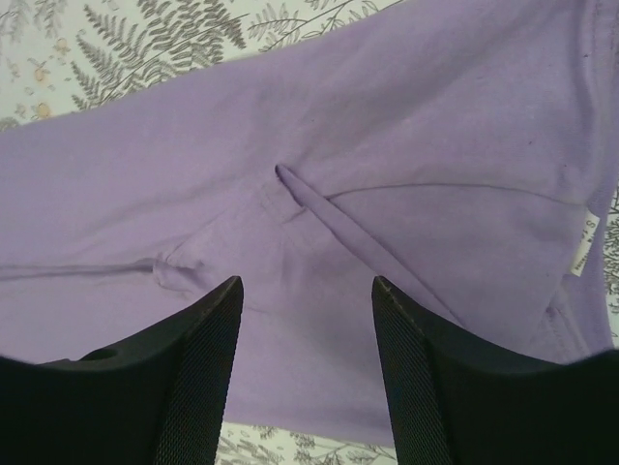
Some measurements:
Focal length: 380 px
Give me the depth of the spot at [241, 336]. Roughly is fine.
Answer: 25 centimeters
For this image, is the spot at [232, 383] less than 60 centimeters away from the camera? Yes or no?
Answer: Yes
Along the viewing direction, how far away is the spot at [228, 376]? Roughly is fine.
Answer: 13 centimeters
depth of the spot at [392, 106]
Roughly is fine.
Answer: 18 centimeters
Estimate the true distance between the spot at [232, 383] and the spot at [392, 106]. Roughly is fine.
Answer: 21 centimeters
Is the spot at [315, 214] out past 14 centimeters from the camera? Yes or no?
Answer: Yes
